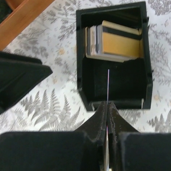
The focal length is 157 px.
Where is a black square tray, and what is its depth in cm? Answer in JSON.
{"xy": [148, 69], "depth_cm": 24.2}
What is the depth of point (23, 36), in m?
0.37
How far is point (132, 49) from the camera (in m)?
0.30
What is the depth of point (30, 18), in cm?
35.9
